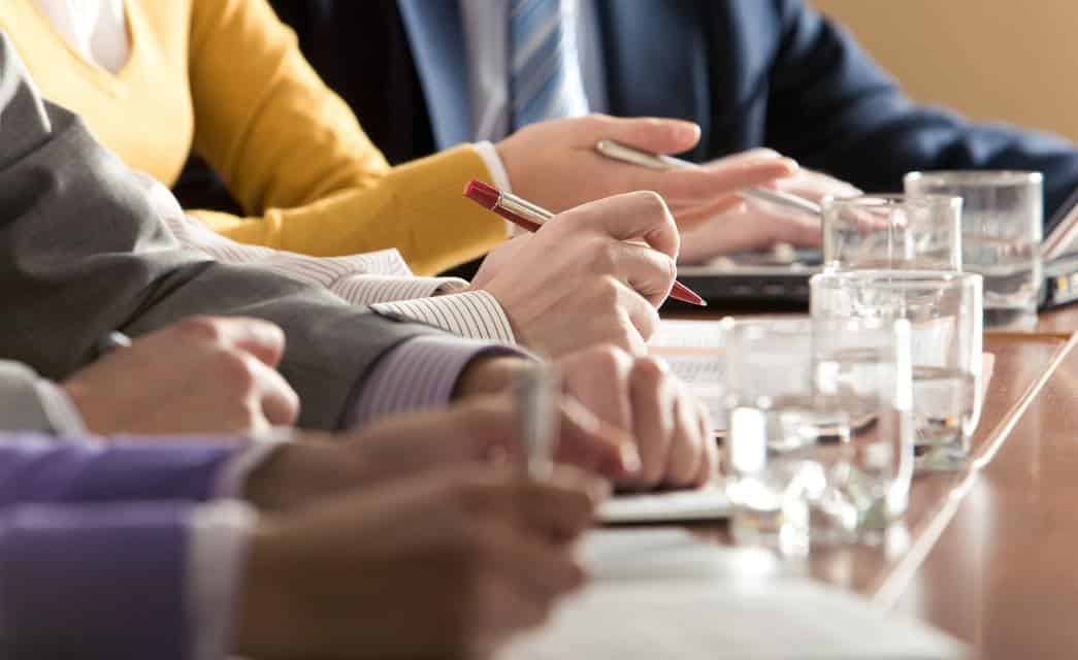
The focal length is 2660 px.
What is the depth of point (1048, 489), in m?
1.063
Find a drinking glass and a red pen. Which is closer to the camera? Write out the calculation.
Drinking glass: at (816, 430), depth ≈ 95.3 cm
Red pen: at (537, 218), depth ≈ 131.8 cm
Depths: 95.3 < 131.8
Closer: drinking glass
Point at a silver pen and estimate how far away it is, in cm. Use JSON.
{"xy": [679, 164], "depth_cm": 153.0}
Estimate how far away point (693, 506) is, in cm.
94.9
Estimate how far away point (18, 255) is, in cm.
114.5
